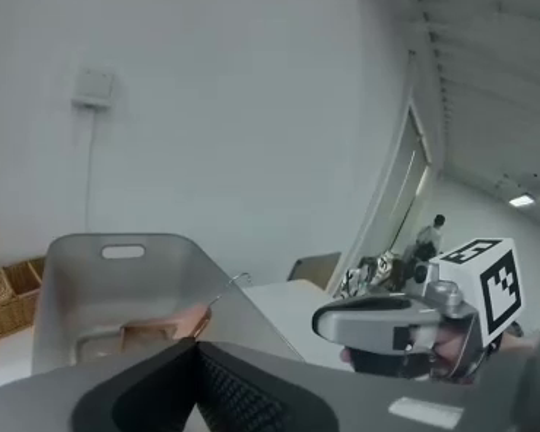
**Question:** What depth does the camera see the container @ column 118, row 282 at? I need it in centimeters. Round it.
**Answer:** 35 cm.

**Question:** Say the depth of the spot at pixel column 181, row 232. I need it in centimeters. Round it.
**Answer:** 65 cm.

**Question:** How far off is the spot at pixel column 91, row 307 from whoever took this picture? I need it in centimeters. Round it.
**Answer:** 33 cm.

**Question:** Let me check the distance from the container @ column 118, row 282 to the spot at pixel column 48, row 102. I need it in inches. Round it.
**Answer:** 16 in.

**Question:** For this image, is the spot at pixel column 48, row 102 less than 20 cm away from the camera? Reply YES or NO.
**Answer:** NO.

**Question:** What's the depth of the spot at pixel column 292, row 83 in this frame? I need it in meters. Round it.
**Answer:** 0.77 m.

